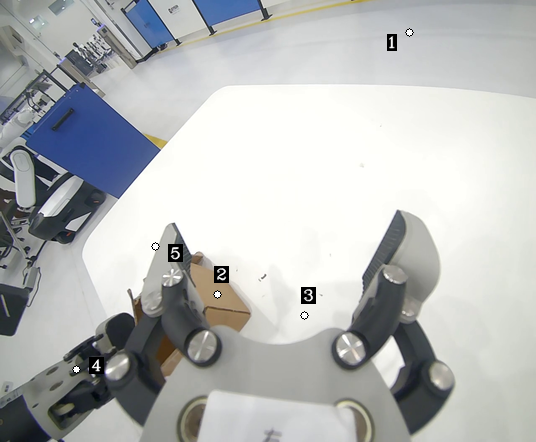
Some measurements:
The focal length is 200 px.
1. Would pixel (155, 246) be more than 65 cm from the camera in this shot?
No
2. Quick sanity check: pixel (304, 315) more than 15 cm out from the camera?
Yes
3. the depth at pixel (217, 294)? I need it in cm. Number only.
21.6
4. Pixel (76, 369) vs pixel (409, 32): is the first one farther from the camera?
No
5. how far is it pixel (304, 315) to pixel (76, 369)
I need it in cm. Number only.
22.6
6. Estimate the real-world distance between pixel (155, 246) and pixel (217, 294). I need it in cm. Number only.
21.8
